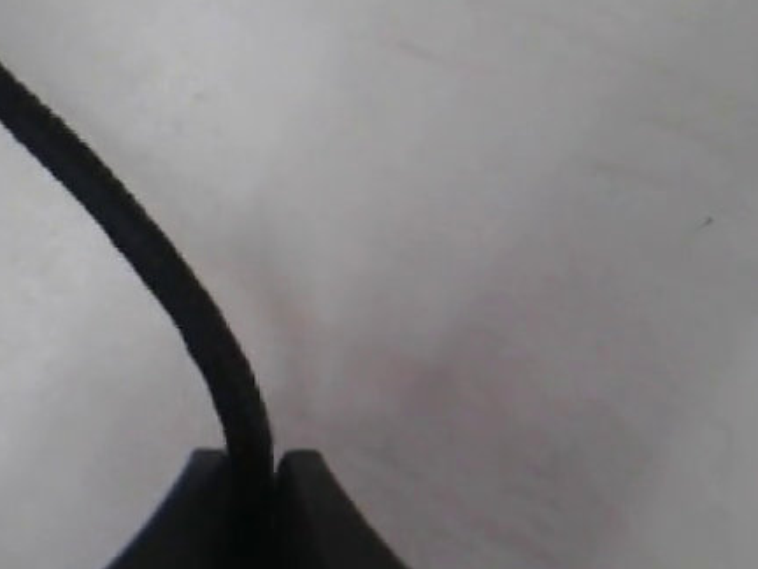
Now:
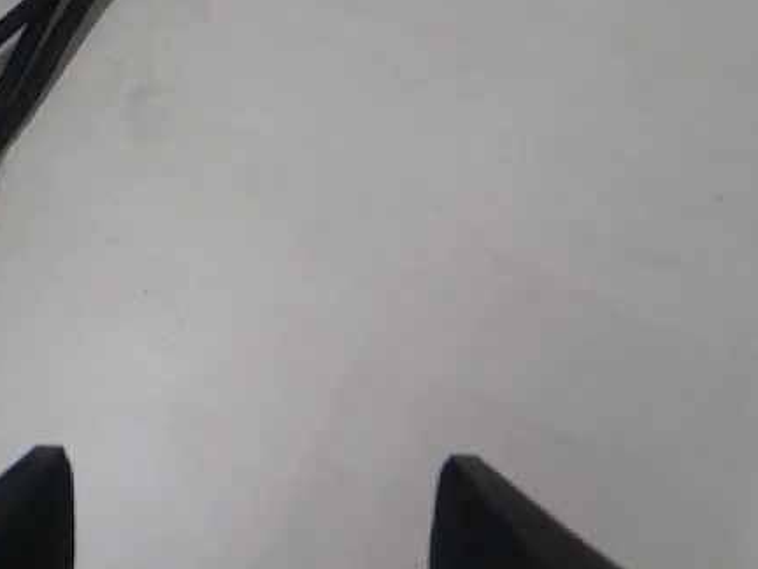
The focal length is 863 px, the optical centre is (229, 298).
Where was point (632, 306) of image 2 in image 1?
out of view
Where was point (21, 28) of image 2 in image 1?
out of view
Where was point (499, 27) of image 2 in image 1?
out of view
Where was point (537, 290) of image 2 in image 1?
out of view
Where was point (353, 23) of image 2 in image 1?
out of view
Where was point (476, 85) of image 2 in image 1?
out of view
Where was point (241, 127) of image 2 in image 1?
out of view
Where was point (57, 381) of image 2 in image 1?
out of view
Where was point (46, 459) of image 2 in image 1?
on the gripper
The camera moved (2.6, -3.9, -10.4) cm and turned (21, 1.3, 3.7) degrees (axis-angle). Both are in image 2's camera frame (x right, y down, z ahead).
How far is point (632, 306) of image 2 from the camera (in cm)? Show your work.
In image 1: out of view, so can't triangulate
Depth by eye ≈ 25.3 cm
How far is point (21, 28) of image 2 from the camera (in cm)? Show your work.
In image 1: out of view, so can't triangulate
Depth by eye ≈ 29.0 cm
